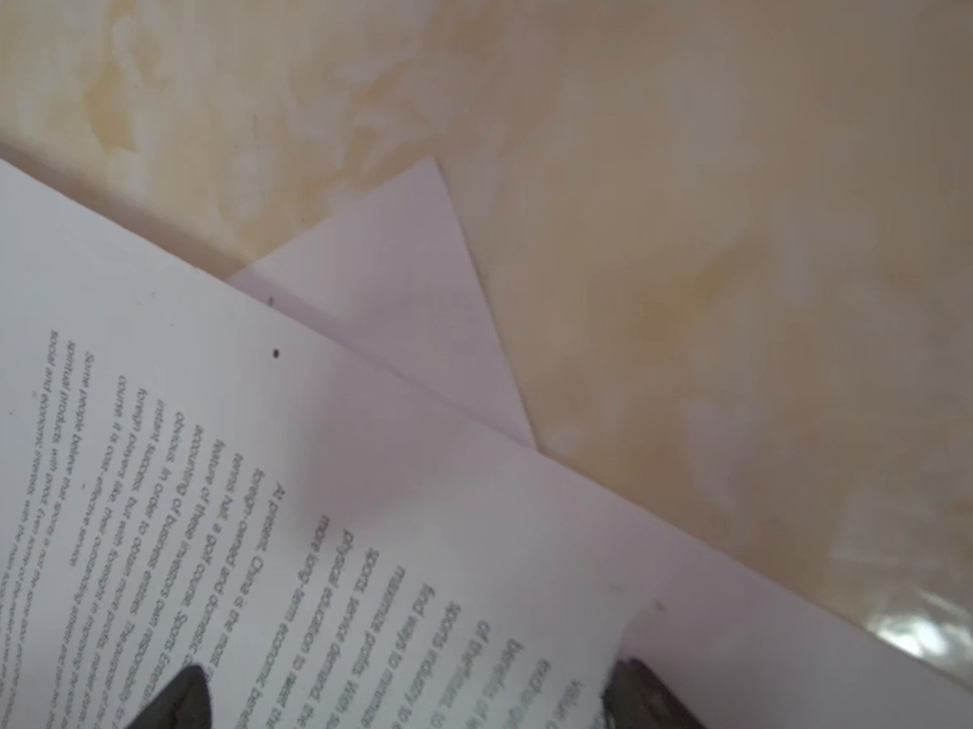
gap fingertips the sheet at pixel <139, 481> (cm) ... 7.9
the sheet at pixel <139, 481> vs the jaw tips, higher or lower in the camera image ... higher
